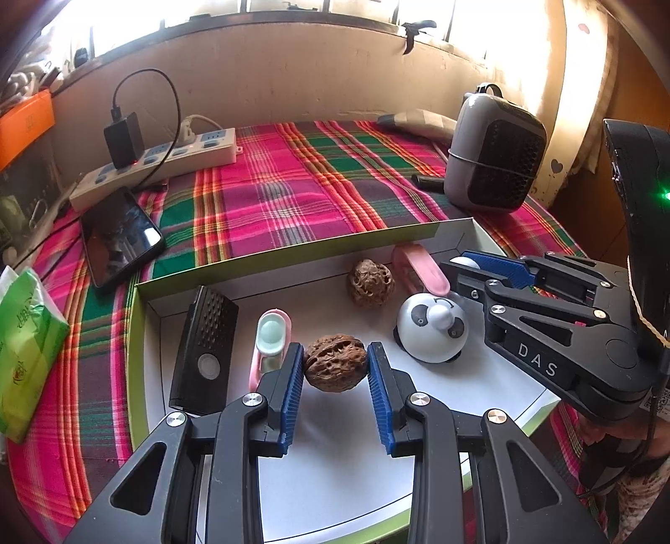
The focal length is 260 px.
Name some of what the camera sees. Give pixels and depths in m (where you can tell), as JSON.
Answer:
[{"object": "dark phone", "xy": [119, 239], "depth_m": 0.169}, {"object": "small white egg-shaped ball", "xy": [466, 262]}, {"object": "panda-faced bell", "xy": [431, 329], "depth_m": 0.136}, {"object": "green tissue pack", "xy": [25, 352]}, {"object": "charger", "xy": [124, 140]}, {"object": "brown walnut", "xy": [335, 370], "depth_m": 0.105}]

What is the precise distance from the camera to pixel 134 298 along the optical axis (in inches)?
4.28

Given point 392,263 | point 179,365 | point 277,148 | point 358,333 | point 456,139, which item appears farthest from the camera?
point 277,148

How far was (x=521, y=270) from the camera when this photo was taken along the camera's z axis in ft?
0.429

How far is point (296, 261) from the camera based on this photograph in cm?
14.9

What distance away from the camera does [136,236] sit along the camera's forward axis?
0.173 metres

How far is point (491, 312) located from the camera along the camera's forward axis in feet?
0.317

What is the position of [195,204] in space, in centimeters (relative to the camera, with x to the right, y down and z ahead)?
(-13.4, -7.8, 21.4)

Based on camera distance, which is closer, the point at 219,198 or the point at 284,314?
the point at 284,314

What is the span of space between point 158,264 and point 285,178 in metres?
0.152

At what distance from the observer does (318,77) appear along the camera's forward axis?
1.150 ft

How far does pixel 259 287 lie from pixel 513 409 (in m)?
0.183

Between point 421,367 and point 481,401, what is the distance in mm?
46

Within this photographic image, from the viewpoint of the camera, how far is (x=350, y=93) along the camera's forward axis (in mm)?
392

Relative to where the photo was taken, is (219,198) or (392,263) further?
(219,198)

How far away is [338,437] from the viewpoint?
113 mm

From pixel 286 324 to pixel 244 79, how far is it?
0.427m

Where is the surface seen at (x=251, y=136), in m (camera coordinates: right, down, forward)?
(-0.127, -0.227, 0.332)
